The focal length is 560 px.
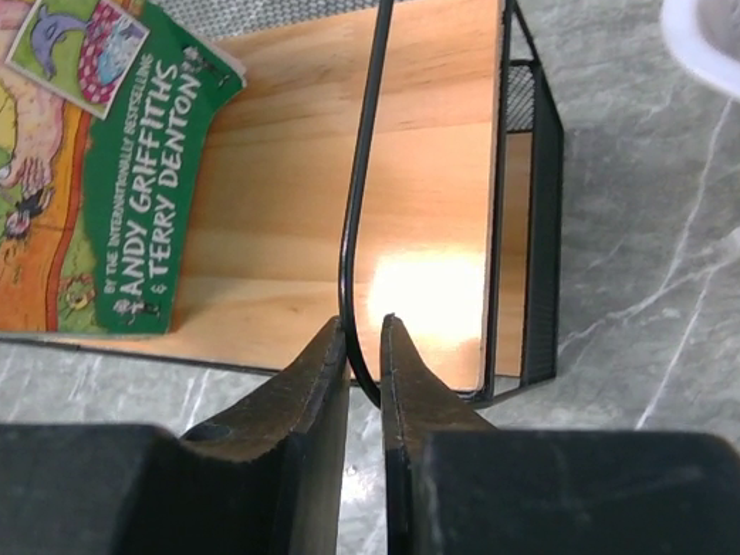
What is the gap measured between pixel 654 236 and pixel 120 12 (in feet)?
0.965

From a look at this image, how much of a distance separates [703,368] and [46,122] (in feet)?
1.095

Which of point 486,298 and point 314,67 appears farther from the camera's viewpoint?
point 314,67

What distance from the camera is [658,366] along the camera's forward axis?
12.37 inches

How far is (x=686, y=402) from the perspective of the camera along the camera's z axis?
30.6 centimetres

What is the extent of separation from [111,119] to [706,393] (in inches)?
12.69

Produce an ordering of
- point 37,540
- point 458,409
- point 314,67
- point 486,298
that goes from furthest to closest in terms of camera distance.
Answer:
point 314,67
point 486,298
point 458,409
point 37,540

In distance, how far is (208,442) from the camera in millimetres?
70

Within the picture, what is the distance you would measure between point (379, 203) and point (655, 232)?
0.644 ft

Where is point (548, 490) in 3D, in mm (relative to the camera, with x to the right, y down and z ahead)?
(10, 12, 31)

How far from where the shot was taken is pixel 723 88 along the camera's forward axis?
22.2cm

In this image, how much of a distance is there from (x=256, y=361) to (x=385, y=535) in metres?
0.209

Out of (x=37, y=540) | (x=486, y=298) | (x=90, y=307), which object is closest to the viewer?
(x=37, y=540)

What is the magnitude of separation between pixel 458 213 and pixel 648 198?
184 mm

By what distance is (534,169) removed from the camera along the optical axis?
0.272m

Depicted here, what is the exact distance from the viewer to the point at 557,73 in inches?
14.04

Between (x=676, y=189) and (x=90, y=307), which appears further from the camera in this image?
(x=676, y=189)

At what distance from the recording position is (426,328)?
0.201m

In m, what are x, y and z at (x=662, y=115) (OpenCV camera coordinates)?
(0.176, -0.098, 0.326)

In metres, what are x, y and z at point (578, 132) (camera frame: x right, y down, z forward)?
(0.132, -0.092, 0.347)

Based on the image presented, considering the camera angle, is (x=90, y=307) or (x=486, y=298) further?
(x=90, y=307)

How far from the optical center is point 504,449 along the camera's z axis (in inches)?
1.29

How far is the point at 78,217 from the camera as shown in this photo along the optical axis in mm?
205
